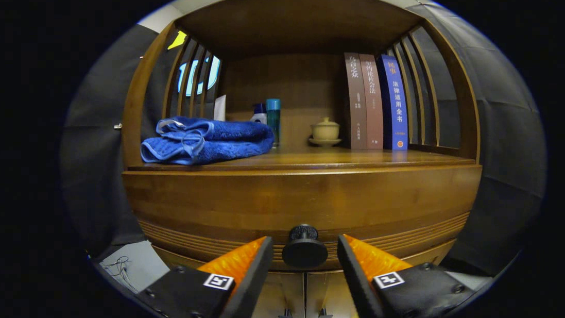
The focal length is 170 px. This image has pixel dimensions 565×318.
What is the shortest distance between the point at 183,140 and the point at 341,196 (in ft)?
0.641

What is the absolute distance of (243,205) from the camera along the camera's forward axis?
16.2 cm

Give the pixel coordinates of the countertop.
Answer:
[332,158]

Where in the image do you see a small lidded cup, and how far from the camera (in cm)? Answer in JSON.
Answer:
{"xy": [325, 131], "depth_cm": 38.9}

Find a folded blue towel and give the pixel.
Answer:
[206, 140]

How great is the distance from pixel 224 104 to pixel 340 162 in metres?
0.374

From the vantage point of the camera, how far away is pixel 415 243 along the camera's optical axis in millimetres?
134

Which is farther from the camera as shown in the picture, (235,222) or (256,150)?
(256,150)

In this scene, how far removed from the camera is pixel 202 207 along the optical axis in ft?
0.545

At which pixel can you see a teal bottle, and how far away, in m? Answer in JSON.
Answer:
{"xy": [273, 119], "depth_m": 0.409}

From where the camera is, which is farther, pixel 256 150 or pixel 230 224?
pixel 256 150

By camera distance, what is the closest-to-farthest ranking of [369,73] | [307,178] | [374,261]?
[374,261] < [307,178] < [369,73]

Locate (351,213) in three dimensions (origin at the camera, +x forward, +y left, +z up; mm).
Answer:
(151, -68, -63)

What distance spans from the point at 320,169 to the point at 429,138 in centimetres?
28.5

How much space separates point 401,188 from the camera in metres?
0.141

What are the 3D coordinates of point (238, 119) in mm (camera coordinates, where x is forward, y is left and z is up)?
(496, 138, 140)

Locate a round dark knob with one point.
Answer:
(304, 246)

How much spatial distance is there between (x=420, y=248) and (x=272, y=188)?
21.1cm

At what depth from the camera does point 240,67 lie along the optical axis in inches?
18.67

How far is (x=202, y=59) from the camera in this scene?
343mm

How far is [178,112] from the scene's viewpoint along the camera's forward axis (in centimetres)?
30.8

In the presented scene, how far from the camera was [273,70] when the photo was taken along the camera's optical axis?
0.468 m
